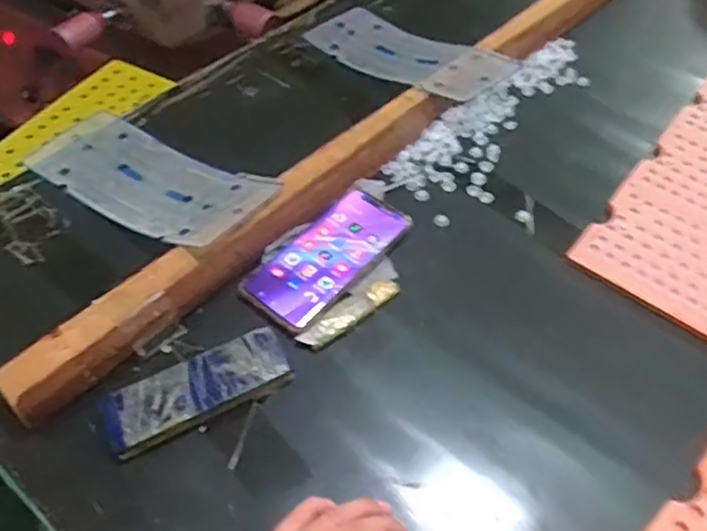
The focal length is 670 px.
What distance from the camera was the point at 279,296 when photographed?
0.608m

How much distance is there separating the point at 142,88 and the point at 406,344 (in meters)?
0.477

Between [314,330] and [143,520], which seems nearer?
[143,520]

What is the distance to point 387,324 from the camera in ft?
1.970

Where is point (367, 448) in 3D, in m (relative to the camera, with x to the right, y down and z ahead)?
(0.011, 0.143, 0.536)

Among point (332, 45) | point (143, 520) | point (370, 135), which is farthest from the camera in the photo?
point (332, 45)

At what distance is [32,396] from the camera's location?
1.711ft

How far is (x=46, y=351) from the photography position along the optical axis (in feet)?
1.785

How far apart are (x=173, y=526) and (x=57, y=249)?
0.297m

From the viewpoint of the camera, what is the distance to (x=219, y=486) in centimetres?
51.6

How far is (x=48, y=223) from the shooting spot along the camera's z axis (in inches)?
26.34

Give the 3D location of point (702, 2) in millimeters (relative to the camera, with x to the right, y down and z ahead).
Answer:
(500, -377, 921)

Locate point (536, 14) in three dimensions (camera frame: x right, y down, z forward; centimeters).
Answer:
(23.3, -31.9, 83.1)

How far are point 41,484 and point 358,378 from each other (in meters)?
0.251

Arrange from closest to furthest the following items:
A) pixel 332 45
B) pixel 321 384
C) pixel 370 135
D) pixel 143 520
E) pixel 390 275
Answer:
pixel 143 520
pixel 321 384
pixel 390 275
pixel 370 135
pixel 332 45

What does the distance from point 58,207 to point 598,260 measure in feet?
1.736

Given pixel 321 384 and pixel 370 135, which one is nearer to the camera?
pixel 321 384

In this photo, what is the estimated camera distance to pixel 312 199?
66.0cm

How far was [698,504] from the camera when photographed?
0.487 metres

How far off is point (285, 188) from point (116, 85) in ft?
1.079

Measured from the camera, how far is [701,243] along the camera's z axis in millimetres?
637

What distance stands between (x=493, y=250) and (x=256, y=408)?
26.6cm

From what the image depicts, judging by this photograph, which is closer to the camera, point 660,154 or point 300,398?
point 300,398
